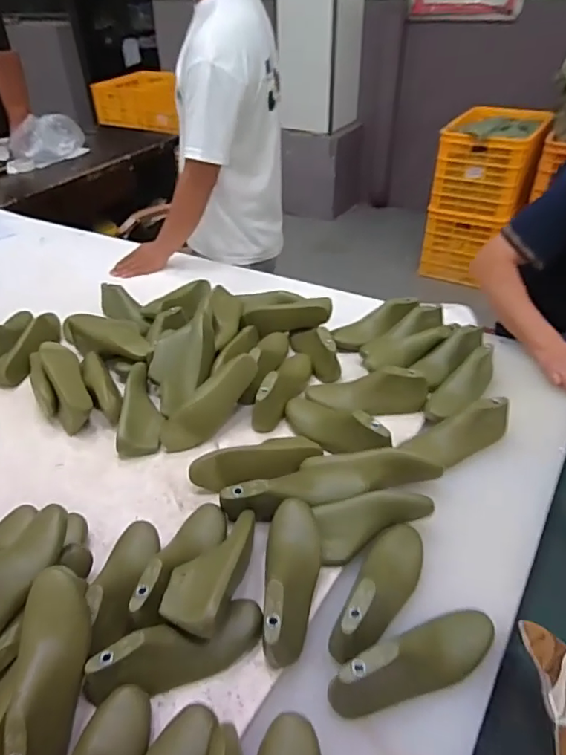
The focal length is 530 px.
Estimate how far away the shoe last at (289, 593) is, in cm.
70.9
